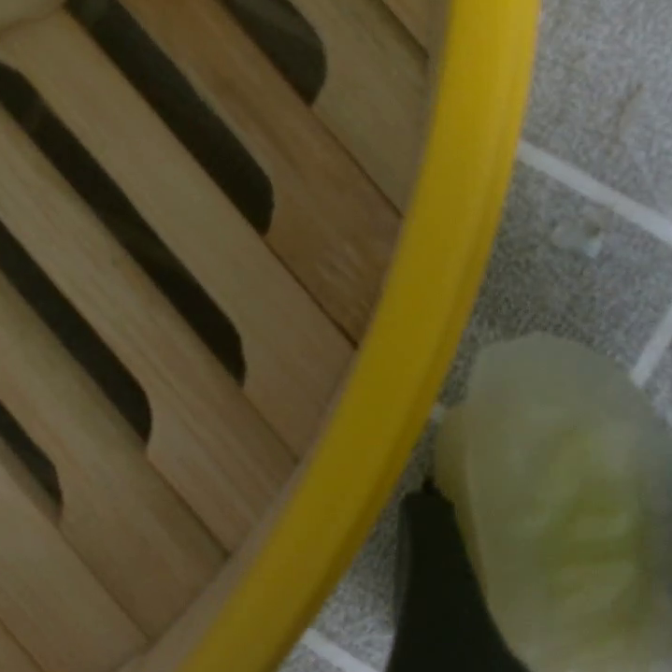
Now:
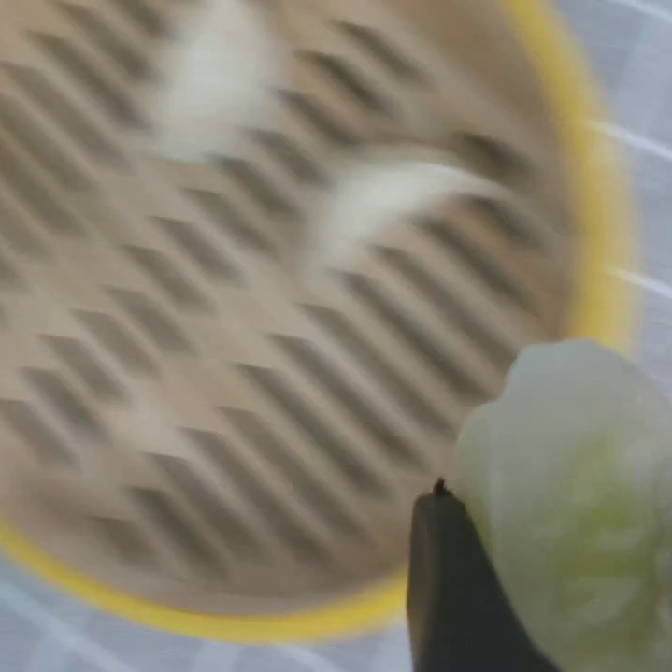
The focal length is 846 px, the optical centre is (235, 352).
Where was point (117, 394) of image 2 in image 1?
out of view
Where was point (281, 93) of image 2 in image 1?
out of view
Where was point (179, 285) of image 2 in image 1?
out of view
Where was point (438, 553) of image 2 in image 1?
on the gripper
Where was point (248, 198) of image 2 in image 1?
out of view
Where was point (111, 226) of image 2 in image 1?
out of view
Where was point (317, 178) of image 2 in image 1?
out of view
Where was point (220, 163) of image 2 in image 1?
out of view
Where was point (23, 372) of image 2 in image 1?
out of view
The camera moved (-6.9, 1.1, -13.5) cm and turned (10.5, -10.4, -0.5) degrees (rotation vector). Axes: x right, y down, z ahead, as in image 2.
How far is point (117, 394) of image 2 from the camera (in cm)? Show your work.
In image 1: out of view, so can't triangulate
Depth ≈ 27.8 cm
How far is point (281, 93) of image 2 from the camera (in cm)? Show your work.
In image 1: out of view, so can't triangulate
Depth ≈ 26.3 cm
